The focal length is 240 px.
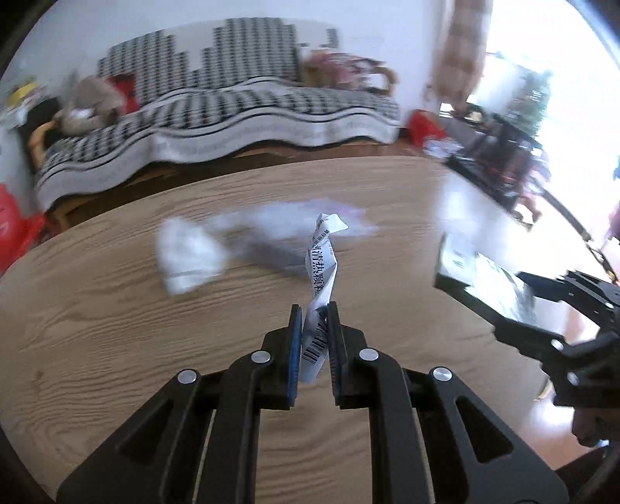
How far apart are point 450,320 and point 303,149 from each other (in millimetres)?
835

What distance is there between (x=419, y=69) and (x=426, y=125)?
574 mm

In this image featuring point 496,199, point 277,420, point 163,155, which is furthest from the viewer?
point 496,199

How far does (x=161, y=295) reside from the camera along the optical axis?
21.7cm

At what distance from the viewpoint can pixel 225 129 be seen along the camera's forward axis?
711 millimetres

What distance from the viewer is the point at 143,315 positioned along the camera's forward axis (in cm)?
19.7

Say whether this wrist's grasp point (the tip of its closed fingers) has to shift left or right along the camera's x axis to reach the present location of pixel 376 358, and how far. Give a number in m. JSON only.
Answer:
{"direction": "right", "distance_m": 0.023}

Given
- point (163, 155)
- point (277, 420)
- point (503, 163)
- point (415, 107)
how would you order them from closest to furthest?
1. point (277, 420)
2. point (163, 155)
3. point (503, 163)
4. point (415, 107)

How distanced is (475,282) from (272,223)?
19.6 cm

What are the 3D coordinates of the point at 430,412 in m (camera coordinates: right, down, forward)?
(0.038, 0.051, 0.056)

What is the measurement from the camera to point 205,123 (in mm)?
669

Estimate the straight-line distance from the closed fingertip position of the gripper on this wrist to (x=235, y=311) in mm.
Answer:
116

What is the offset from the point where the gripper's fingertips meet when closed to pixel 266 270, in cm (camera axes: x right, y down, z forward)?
(-4.8, -1.4, 12.4)

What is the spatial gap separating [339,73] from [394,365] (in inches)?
47.82

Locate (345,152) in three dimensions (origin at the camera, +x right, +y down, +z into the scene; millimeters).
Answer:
(151, -431, 971)

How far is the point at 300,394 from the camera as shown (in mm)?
170

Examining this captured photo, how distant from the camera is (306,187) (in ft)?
1.237

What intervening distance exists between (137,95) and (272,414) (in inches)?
55.08

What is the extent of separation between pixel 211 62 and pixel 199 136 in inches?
25.18

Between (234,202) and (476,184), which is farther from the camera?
(476,184)

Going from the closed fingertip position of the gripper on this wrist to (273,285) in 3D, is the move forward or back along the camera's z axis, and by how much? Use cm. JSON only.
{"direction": "forward", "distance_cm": 11.3}

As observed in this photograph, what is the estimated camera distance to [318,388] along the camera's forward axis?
174 mm

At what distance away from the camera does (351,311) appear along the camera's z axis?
22.9 cm

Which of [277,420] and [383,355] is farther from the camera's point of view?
[277,420]

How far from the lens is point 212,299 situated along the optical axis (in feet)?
0.732

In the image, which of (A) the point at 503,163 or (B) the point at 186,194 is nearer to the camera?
(B) the point at 186,194

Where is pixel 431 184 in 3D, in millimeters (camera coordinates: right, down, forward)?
(253, -139, 441)
